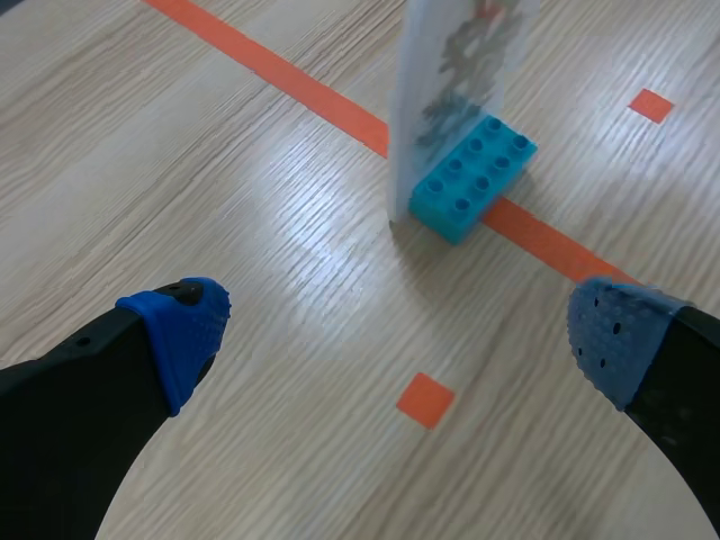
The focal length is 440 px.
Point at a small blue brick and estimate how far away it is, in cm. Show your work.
Pixel: (451, 199)
Edge pixels: (428, 226), (512, 130)
Size in pixels = √((512 − 428)² + (226 − 130)²) = 128 px
Actual size ≈ 6.5 cm
Distance = focal length × actual size ÷ size in pixels = 440 × 6.5 ÷ 128 = 22.3 cm
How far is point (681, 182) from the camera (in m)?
0.234
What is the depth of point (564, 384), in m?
0.198
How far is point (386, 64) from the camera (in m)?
0.274
